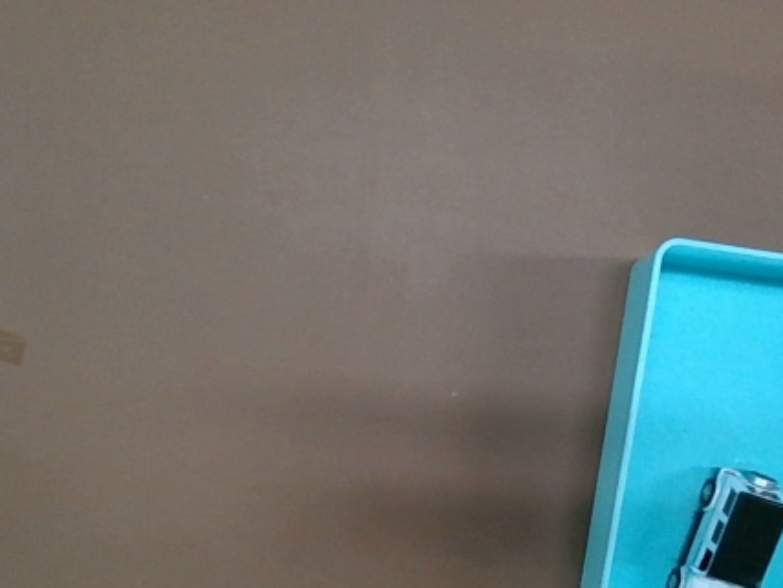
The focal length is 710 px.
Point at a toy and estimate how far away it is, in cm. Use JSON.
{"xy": [732, 541], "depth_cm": 52.2}
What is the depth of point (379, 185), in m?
0.53
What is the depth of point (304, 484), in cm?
56.3
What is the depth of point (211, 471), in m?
0.56
